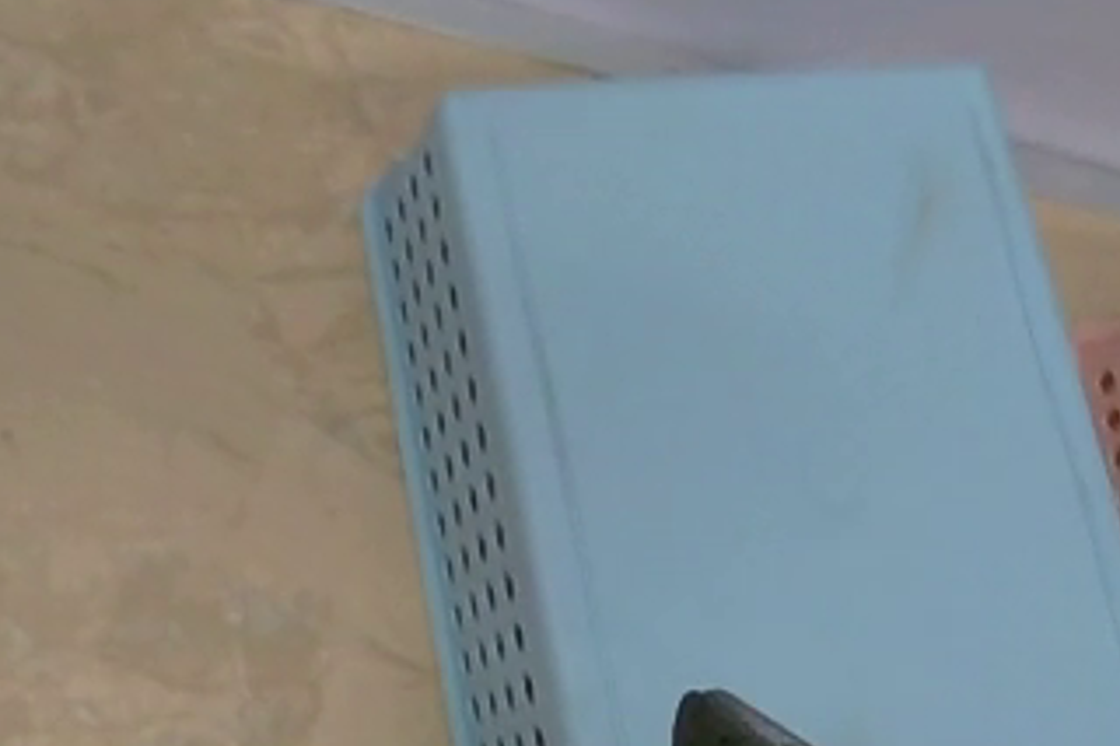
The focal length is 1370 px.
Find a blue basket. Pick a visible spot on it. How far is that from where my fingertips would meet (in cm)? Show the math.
Where the fingertips would meet: pixel (306, 725), depth ≈ 14.8 cm
Blue basket: pixel (740, 411), depth ≈ 39.5 cm
Forward = object depth - fingertip depth = 39.5 - 14.8 = 24.7 cm
Right of the fingertips ≈ 11.2 cm
Down from the fingertips ≈ -4.9 cm
Distance = √(forward² + right² + down²) = √(24.7² + 11.2² + (-4.9)²) = 27.6 cm
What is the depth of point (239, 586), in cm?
43.6
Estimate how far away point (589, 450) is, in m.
0.38
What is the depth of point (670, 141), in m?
0.41
